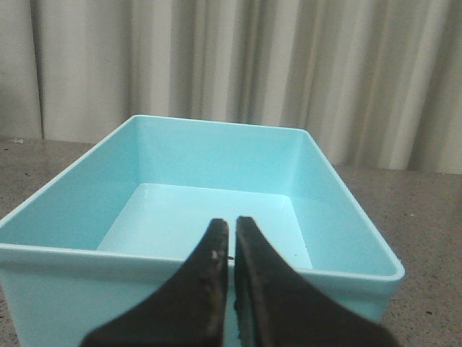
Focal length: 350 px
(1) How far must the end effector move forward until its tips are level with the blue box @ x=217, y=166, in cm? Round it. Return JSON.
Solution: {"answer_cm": 37}
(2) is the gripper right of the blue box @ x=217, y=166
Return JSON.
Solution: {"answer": true}
